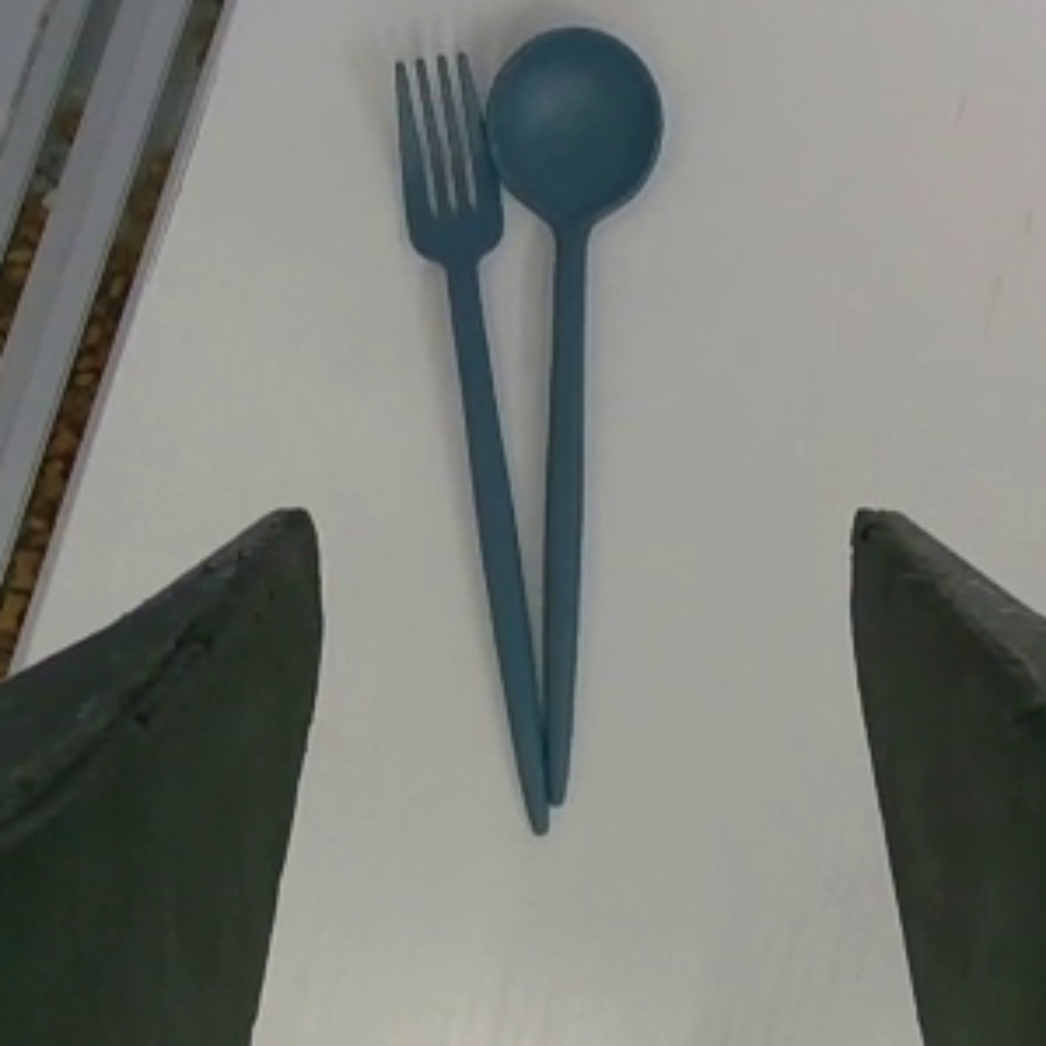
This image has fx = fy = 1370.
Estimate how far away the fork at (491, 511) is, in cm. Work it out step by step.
Physical span ~ 18.4 cm
Endpoints: (435, 60), (532, 830)
Span in the image = sqrt((532 - 435)**2 + (830 - 60)**2) = 776 px
Depth = focal length * physical span / span in the image = 1370 * 18.4 / 776 = 32.5 cm
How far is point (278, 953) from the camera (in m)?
0.302
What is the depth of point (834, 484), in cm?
32.1
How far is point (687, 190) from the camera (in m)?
0.332
